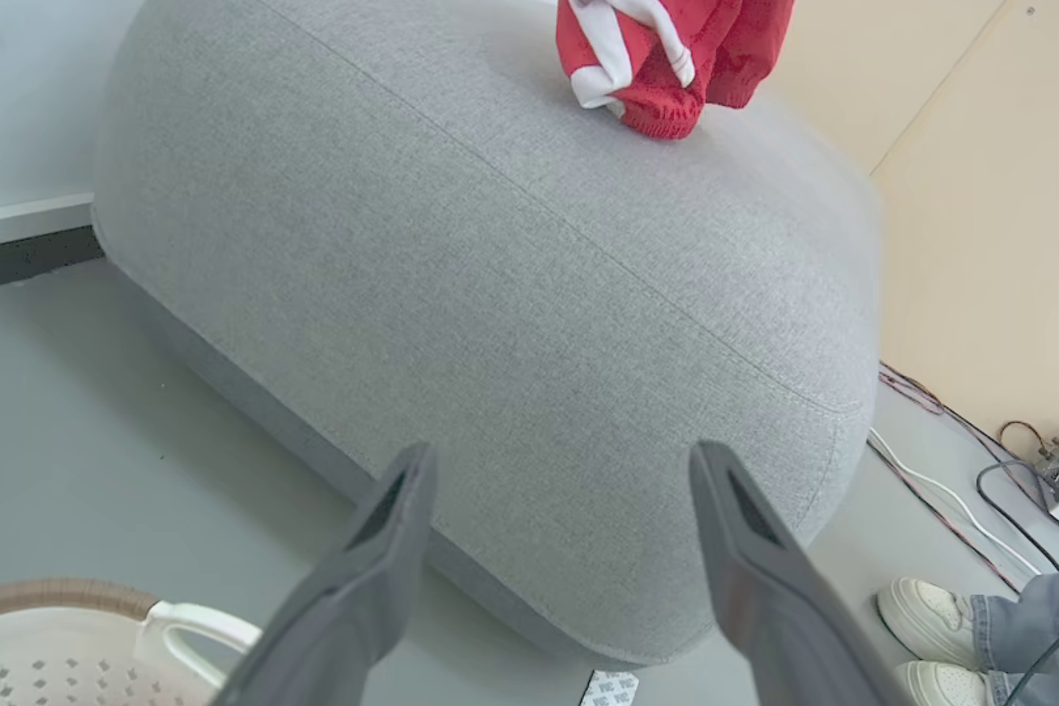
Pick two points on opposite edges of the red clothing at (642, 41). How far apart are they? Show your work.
Real size ~ 14.2 cm
Edges: (556, 41), (782, 41)
Apparent size = 782 - 556 = 226 px
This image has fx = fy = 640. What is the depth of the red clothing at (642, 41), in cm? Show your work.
Depth = focal length * real size / apparent size = 640 * 14.2 / 226 = 40.2 cm
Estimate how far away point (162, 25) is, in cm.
37.4
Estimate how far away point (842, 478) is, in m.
0.377
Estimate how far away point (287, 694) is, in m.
0.066
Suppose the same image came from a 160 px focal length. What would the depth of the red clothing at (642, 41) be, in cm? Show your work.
Depth = focal length * real size / apparent size = 160 * 14.2 / 226 = 10.1 cm
